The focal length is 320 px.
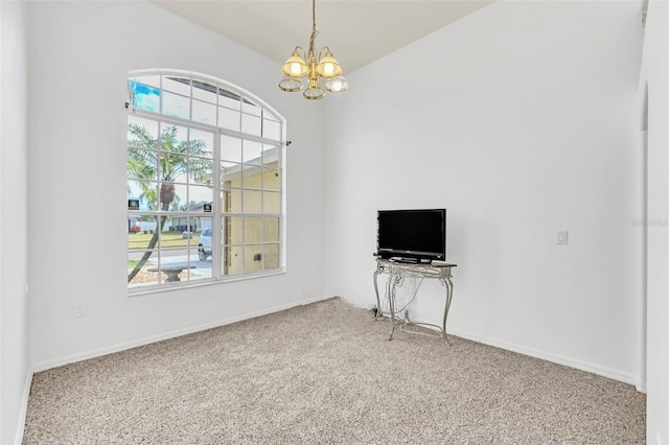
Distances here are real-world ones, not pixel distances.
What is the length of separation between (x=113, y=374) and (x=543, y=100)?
4.27 m

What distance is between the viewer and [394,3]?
3.18m

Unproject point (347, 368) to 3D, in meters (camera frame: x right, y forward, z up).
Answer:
(0.11, 2.65, -1.20)

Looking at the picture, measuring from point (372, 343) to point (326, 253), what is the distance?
6.31 feet

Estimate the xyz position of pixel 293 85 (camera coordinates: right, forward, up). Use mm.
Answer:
(-364, 2834, 1212)

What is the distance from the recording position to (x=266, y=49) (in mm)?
4047

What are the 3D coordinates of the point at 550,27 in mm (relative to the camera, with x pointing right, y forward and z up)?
(1900, 2828, 1716)

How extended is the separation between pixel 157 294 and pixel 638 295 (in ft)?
13.7

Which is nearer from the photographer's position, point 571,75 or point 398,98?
point 571,75

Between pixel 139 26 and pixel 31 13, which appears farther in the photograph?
pixel 139 26

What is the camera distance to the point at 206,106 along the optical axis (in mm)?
3738

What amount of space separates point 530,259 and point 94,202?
3966mm

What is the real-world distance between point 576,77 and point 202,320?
429 cm

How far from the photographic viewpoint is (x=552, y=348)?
281 cm

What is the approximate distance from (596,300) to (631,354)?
43 centimetres

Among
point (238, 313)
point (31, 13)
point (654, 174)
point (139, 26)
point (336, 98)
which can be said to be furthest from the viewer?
point (336, 98)

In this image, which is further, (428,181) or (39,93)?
(428,181)

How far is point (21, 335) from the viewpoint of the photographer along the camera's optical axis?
210cm

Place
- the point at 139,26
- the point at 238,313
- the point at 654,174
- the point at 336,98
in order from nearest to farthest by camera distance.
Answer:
the point at 654,174
the point at 139,26
the point at 238,313
the point at 336,98

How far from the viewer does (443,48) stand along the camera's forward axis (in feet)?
11.7

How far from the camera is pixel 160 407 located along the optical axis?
6.84ft

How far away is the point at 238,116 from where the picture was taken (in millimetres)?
4035

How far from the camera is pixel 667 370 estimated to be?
3.89 ft
